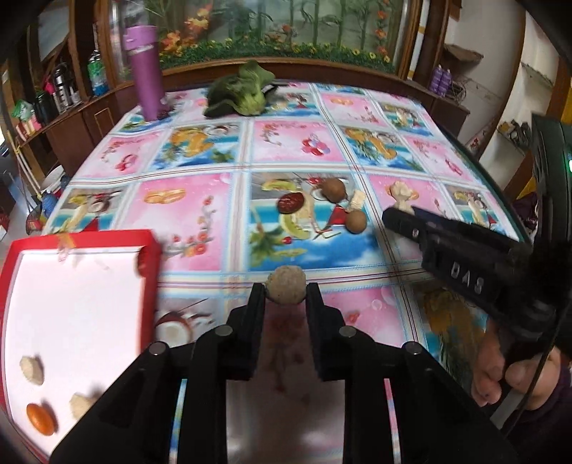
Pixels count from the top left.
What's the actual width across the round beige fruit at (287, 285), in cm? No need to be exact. ~2 centimetres
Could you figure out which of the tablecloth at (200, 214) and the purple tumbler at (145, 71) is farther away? The purple tumbler
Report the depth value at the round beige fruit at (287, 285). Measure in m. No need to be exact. ~0.11 metres
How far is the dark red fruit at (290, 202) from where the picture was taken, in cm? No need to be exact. ~21 centimetres
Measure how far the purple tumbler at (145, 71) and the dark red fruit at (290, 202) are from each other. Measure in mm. ~396 millimetres
